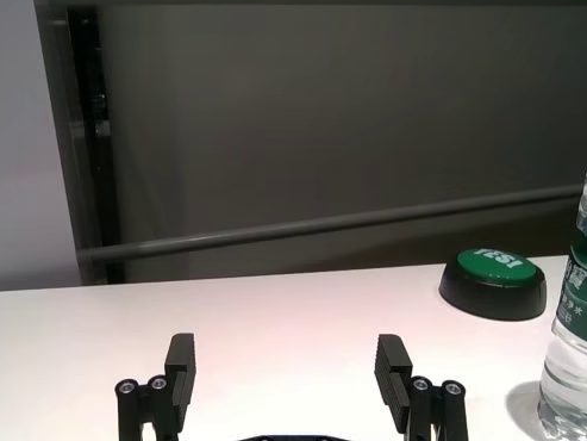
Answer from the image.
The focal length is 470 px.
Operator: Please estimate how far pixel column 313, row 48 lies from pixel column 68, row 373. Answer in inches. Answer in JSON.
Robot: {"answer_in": 28.3}
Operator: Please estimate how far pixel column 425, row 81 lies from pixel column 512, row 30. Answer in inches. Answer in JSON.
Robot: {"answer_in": 8.4}
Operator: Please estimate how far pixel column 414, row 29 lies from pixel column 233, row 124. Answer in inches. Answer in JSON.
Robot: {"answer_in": 15.6}
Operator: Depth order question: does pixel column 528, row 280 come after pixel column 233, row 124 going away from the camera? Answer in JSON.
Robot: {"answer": false}
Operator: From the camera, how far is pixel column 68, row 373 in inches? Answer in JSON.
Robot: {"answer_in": 12.8}
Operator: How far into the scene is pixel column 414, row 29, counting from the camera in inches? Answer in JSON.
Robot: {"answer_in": 36.0}
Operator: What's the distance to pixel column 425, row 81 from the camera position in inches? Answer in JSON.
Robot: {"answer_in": 37.6}
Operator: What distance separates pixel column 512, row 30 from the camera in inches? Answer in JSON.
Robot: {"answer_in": 38.6}
